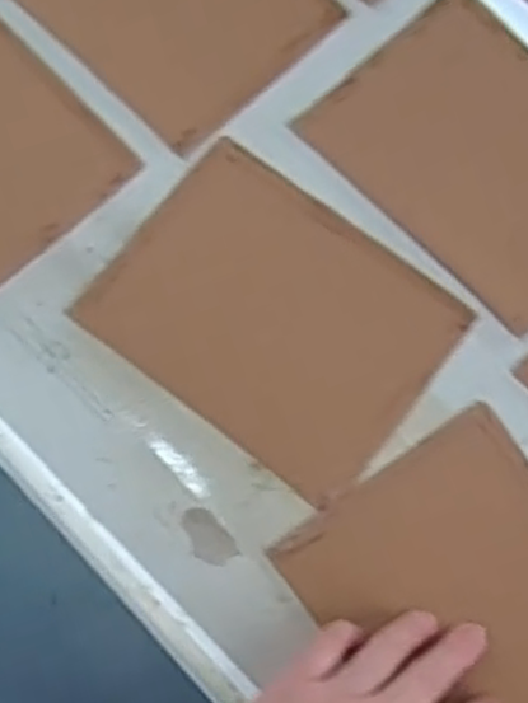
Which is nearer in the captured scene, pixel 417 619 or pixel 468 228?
pixel 417 619

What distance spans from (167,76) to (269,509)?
265 millimetres

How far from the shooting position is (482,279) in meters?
0.560

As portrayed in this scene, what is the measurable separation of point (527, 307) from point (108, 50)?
288mm

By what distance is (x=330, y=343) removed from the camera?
56.2 centimetres

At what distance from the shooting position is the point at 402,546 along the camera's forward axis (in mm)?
517

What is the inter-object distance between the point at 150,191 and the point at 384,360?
6.57 inches

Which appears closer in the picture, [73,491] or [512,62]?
[73,491]

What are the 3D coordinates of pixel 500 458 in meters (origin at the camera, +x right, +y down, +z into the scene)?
(0.125, 0.057, 0.530)

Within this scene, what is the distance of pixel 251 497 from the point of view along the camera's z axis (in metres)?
0.516

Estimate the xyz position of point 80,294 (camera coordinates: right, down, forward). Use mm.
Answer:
(-104, -33, 546)

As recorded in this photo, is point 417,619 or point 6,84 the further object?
point 6,84

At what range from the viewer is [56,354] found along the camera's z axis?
53.2 cm

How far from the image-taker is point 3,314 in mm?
535

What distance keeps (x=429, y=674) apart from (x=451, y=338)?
18.4cm

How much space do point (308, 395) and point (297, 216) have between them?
104mm

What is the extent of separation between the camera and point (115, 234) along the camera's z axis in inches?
21.96

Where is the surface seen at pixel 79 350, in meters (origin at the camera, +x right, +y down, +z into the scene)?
(-0.103, -0.001, 0.535)

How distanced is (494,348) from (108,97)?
10.49 inches

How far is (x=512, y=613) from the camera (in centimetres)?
51.3

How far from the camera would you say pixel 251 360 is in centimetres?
56.0
